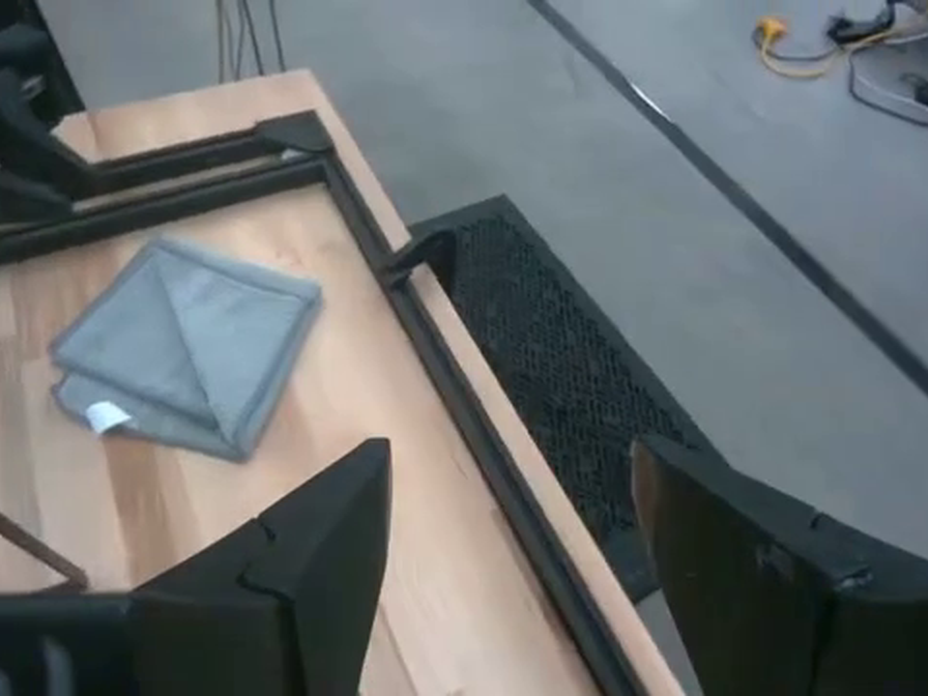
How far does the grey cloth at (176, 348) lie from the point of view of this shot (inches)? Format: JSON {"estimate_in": 18.0}
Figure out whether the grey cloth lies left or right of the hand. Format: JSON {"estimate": "left"}
